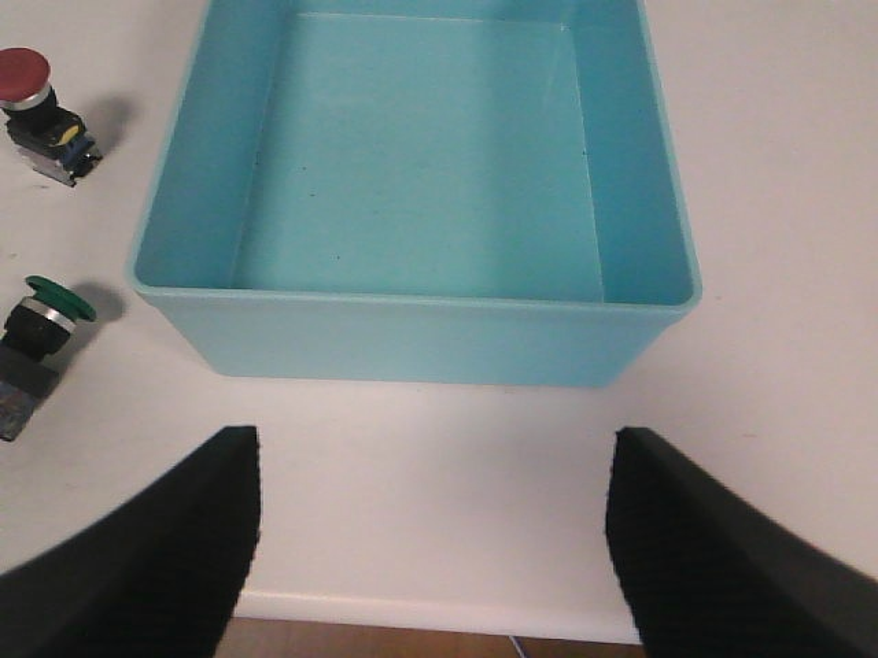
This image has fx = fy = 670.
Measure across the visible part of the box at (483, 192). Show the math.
True size ≈ 23.3 cm
Edge pixels: (152, 192), (679, 192)
Size in pixels = 679 - 152 = 527 px
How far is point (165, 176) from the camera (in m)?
0.301
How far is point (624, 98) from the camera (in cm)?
37.7
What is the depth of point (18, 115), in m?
0.377
